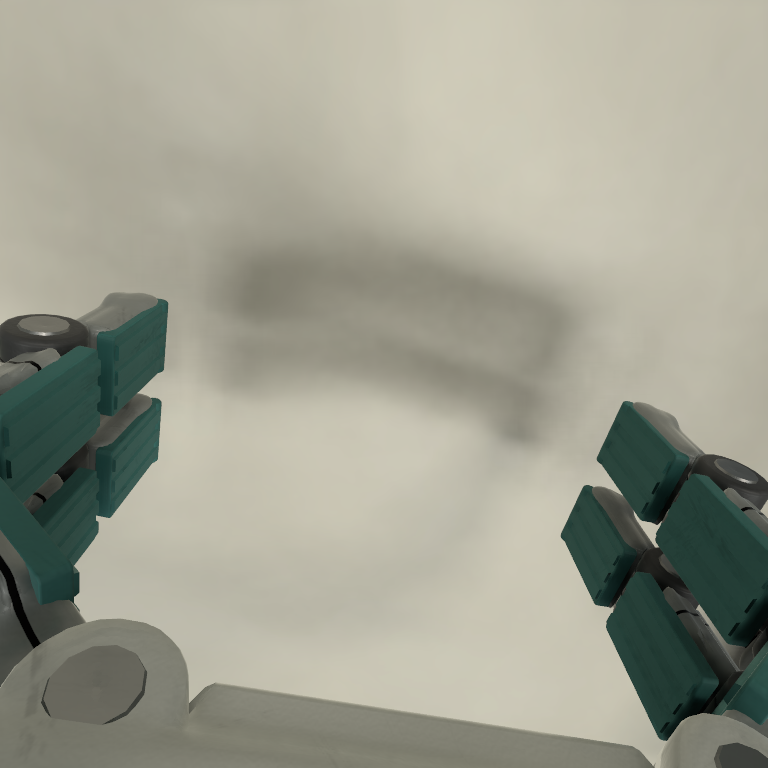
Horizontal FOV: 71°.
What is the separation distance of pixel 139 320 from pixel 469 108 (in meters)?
0.105

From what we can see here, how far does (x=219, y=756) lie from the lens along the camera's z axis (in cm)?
4.2

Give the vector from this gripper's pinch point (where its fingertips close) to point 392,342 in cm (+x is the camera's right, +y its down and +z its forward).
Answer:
(0.3, -2.6, 3.1)

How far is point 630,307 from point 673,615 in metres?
0.098

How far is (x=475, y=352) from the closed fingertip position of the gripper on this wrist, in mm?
51

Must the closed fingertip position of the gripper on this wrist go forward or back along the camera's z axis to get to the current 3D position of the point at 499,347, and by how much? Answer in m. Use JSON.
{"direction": "forward", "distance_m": 0.032}

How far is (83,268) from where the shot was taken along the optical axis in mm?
169

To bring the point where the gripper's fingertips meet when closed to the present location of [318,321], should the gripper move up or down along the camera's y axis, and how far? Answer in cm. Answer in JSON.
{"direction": "up", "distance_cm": 3.3}

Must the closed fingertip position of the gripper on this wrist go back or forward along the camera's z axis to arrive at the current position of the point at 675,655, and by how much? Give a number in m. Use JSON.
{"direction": "back", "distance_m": 0.041}

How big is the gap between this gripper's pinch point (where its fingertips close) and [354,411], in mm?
43

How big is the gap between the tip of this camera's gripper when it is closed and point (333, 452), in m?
0.054

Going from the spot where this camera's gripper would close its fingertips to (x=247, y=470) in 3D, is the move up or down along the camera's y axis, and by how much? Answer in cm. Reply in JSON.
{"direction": "down", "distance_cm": 2.0}

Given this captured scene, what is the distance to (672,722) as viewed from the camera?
0.105m

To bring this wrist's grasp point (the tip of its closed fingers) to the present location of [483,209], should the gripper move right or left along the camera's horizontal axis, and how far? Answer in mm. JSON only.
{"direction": "right", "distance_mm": 30}

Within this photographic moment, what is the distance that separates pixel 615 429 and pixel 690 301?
0.201 feet

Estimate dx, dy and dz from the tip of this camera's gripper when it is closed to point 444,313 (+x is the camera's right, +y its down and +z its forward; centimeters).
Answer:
(2.0, -3.5, 2.7)

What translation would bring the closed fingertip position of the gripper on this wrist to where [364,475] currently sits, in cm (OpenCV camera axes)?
(-0.8, 2.2, 5.3)

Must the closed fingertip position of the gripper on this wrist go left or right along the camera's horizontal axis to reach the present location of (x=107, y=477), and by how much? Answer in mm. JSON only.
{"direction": "left", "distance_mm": 63}

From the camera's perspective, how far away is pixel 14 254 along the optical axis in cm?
16.7

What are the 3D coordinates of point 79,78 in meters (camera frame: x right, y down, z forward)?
(-0.083, -0.084, 0.147)
